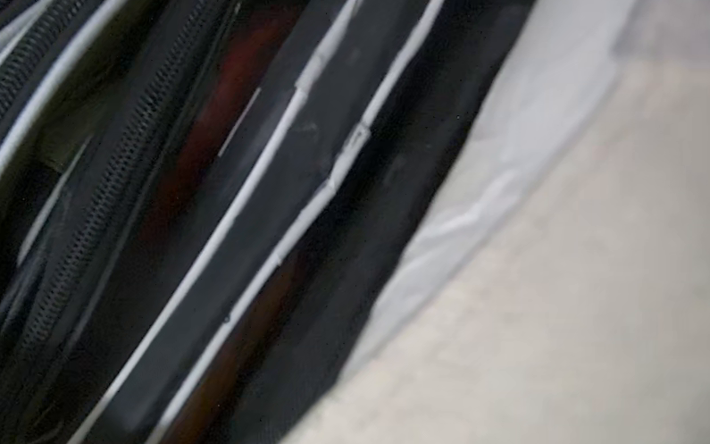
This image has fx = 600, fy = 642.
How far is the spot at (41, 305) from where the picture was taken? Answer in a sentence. From the lens, the spot at (41, 305) is about 0.151 m away.
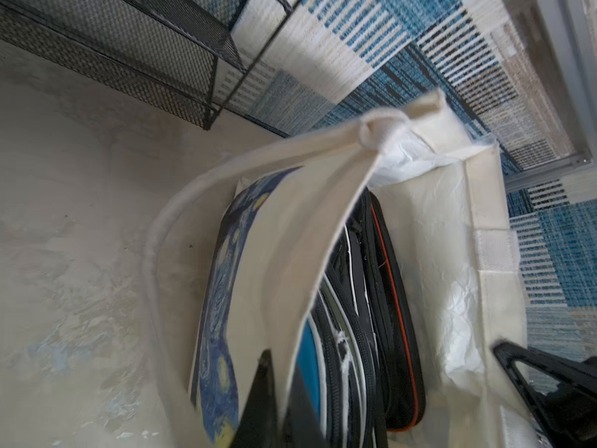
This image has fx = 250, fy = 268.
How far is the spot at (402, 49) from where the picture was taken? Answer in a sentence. From the lens, the spot at (402, 49) is about 0.390 m away.
